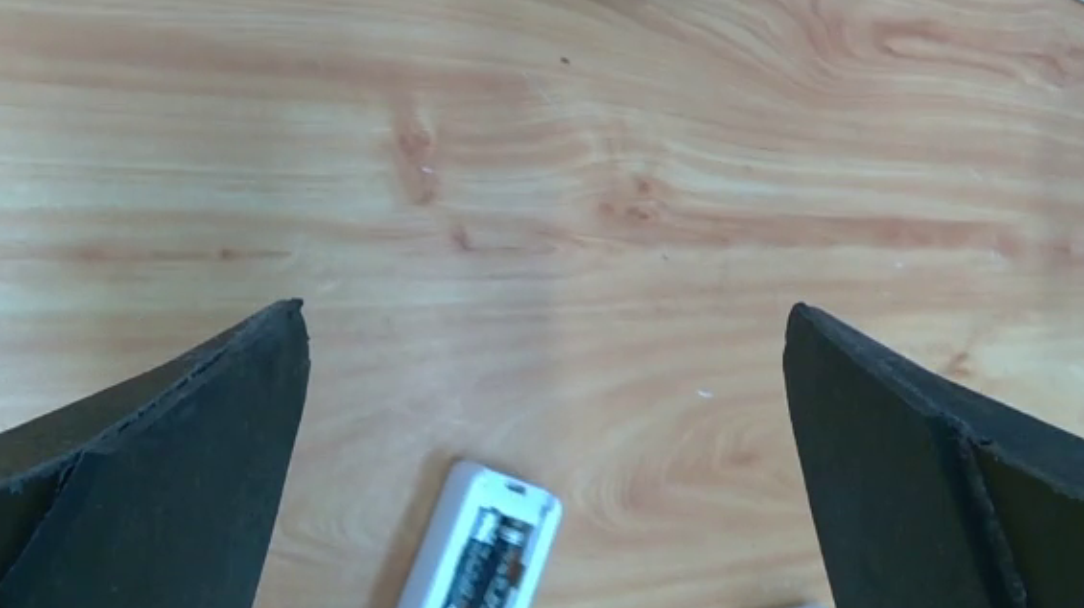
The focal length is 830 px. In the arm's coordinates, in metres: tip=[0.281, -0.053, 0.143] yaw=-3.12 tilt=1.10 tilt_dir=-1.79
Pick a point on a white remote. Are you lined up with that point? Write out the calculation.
White remote: at (494, 522)
Where the gripper would land, going straight down: (362, 328)
Offset right in the picture ≈ 0.042 m
Offset up in the picture ≈ -0.060 m
Picture right, in the arm's axes = (cos(yaw), sin(yaw)) = (cos(-3.12), sin(-3.12)) = (-1.000, -0.022)
Picture up, in the arm's axes = (-sin(yaw), cos(yaw)) = (0.022, -1.000)
Move = offset right × picture right + offset up × picture up = 0.042 × (-1.000, -0.022) + (-0.060) × (0.022, -1.000) = (-0.043, 0.059) m
New position = tip + move = (0.281, -0.053) + (-0.043, 0.059) = (0.238, 0.006) m
Length of the move = √((-0.043)² + 0.059²) = 0.073 m
Lined up (within 0.02 m)? 0.073 ≥ 0.02, so no
